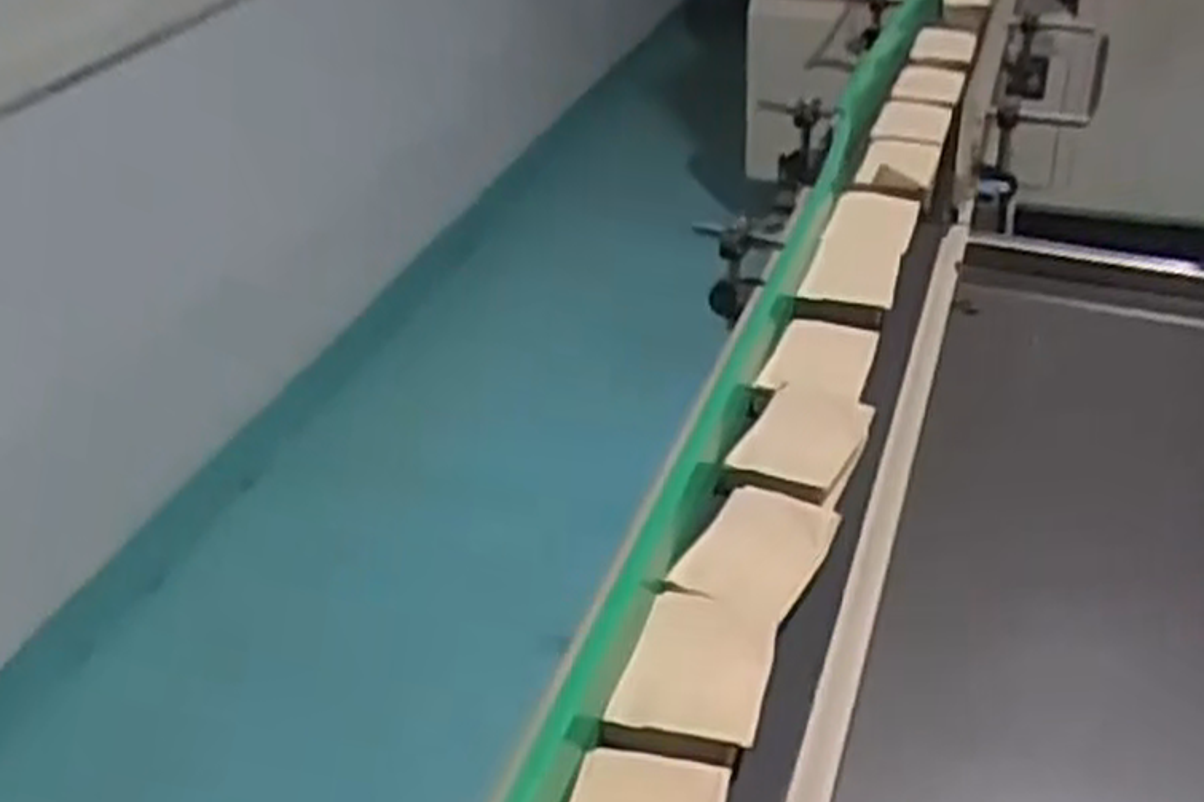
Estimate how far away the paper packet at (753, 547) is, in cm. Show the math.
Edges: (667, 581), (838, 517)
Physical size ≈ 11.2 cm
Size in the image = sqrt((838 - 667)^2 + (581 - 517)^2) = 183 px
Focal length ≈ 1270 px
Depth = focal length * physical size / size in the image = 1270 * 11.2 / 183 = 77.7 cm
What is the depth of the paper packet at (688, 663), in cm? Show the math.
Edges: (707, 598), (669, 749)
Physical size ≈ 8.5 cm
Size in the image = sqrt((707 - 669)^2 + (749 - 598)^2) = 156 px
Depth = focal length * physical size / size in the image = 1270 * 8.5 / 156 = 69.2 cm
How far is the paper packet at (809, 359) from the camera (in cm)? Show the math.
Edges: (764, 364), (873, 364)
Physical size ≈ 8.4 cm
Size in the image = 873 - 764 = 109 px
Depth = focal length * physical size / size in the image = 1270 * 8.4 / 109 = 97.9 cm
